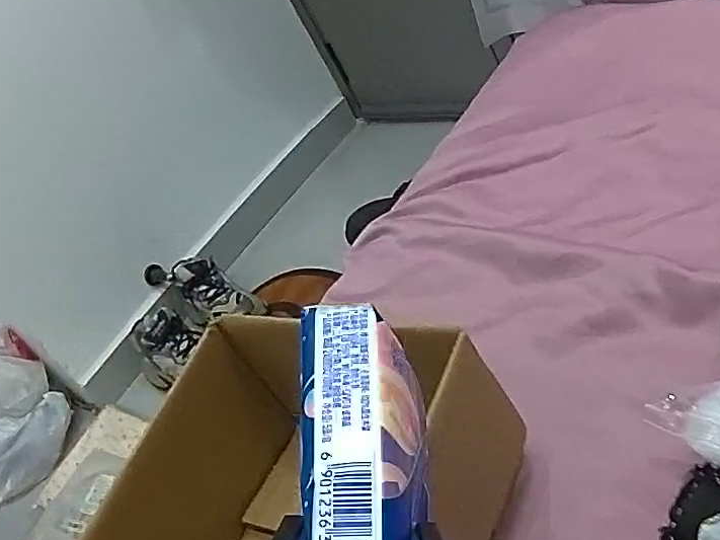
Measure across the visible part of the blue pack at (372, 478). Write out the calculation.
True span ~ 2.3 cm
Edges: (301, 481), (426, 476)
Span in the image = sqrt((426 - 301)**2 + (481 - 476)**2) = 125 px
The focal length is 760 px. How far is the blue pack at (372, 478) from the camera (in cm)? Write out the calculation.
Distance = focal length * true span / span in the image = 760 * 2.3 / 125 = 14.0 cm
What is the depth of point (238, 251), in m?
1.579
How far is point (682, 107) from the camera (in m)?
0.488
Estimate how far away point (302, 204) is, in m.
1.613
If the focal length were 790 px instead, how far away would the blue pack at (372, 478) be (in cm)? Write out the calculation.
Distance = focal length * true span / span in the image = 790 * 2.3 / 125 = 14.5 cm
